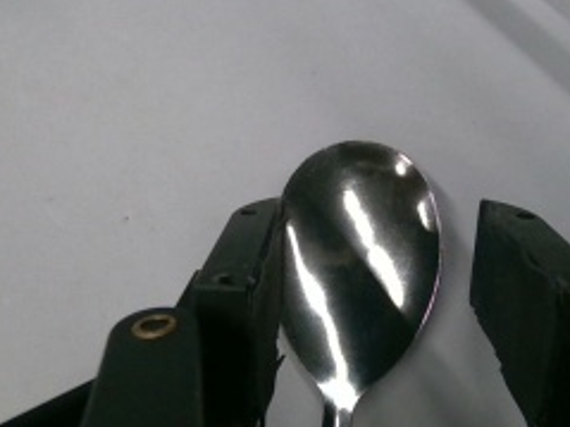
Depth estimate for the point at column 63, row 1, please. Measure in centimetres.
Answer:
Looks like 16.3 centimetres.
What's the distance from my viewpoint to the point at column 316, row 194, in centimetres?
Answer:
Its depth is about 9.7 centimetres.
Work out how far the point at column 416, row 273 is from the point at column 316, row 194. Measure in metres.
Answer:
Approximately 0.023 metres.
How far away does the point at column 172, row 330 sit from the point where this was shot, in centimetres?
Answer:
Its depth is about 6.4 centimetres.
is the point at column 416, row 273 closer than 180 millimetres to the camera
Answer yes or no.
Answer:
Yes
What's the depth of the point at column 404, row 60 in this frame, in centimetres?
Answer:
Depth: 13.0 centimetres.
